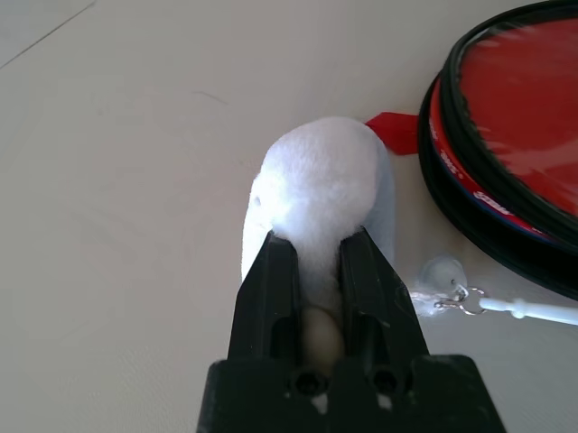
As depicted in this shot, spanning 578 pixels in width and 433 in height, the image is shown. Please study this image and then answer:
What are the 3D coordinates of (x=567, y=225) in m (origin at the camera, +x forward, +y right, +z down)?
(0.131, 0.104, 0.002)

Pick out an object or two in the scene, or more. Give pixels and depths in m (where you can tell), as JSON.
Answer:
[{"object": "small whitish pouch", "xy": [324, 170], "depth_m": 0.112}, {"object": "clear bead", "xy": [450, 274]}]

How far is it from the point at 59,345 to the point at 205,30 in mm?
241

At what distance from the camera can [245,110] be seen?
225 millimetres

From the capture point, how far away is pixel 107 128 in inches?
9.35

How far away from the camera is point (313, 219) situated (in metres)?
0.106

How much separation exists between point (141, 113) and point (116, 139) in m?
0.025

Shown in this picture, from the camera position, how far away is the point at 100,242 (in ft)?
0.626

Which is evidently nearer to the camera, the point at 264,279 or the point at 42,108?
the point at 264,279

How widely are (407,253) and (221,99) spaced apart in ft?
0.503

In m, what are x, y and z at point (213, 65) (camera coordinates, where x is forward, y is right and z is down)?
(0.254, -0.054, -0.110)

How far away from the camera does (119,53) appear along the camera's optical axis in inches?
11.11

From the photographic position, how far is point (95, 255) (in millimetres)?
187

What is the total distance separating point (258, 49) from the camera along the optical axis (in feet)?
0.838

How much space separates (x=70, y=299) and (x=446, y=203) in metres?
0.189

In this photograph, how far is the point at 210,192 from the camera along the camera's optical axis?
7.72 inches

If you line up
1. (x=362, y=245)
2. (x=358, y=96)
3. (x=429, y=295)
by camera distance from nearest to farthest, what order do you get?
(x=362, y=245) < (x=429, y=295) < (x=358, y=96)

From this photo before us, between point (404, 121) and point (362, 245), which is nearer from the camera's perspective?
point (362, 245)
